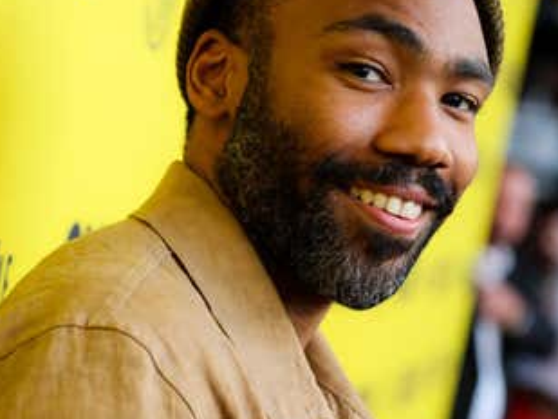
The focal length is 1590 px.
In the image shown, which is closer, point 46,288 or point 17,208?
point 46,288

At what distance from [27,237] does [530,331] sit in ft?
15.9

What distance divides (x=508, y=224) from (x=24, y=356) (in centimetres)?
531

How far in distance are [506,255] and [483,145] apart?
1998mm

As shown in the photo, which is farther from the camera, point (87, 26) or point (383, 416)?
point (383, 416)

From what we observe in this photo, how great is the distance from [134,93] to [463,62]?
0.57 m

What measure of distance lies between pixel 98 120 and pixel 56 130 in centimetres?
11

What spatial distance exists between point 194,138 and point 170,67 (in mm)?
485

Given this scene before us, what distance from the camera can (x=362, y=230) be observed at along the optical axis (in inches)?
64.6

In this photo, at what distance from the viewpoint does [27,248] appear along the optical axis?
1.90 meters

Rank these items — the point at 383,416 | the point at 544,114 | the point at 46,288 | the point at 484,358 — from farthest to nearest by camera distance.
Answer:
the point at 544,114
the point at 484,358
the point at 383,416
the point at 46,288

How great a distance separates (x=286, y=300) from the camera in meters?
1.74

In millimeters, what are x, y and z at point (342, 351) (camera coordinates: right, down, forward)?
(127, 286, 3211)

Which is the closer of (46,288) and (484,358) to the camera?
(46,288)

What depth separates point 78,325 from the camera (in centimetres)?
136

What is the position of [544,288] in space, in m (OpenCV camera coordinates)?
(1.12, 0.33, 6.69)

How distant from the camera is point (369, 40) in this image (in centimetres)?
165

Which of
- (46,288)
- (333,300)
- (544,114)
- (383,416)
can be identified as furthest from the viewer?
(544,114)

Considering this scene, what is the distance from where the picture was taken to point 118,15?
2003 millimetres

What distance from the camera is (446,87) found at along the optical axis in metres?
1.69

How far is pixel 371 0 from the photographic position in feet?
5.46

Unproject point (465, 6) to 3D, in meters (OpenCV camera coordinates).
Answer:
(0.20, -0.22, 1.72)

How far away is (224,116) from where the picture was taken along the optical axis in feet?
5.72
